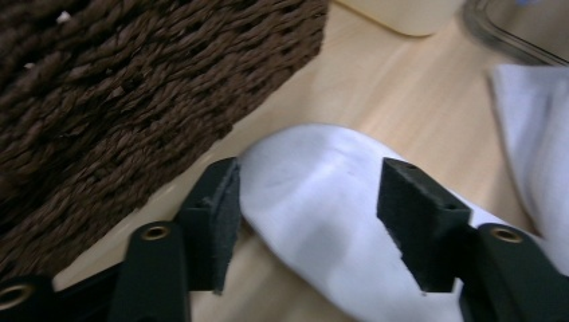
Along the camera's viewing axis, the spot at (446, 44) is 18.8 centimeters out.
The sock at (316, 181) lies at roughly 13.9 centimeters from the camera.
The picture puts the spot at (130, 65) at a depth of 8.6 centimeters.
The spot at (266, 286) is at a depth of 12.3 centimeters.
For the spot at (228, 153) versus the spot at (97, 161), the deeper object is the spot at (228, 153).
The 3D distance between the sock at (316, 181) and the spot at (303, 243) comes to 2.9 centimeters.
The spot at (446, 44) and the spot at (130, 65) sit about 18.8 centimeters from each other.
